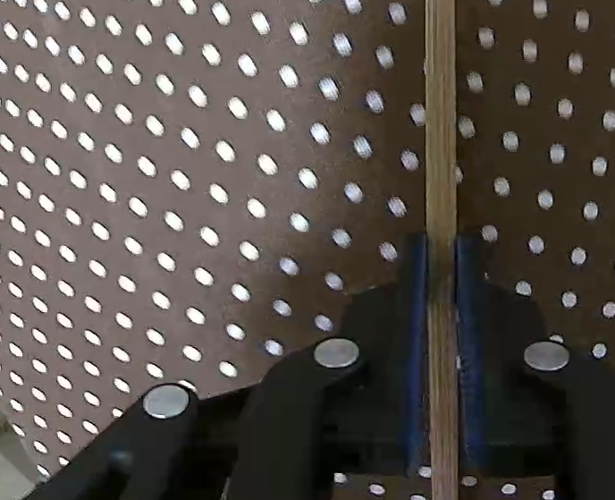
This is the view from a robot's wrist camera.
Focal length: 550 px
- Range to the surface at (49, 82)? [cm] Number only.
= 15
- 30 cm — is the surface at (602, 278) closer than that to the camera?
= Yes.
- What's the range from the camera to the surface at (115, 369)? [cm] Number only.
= 16
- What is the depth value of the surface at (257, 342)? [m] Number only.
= 0.14
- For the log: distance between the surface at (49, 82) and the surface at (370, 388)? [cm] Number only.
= 13
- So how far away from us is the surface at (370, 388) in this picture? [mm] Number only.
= 80
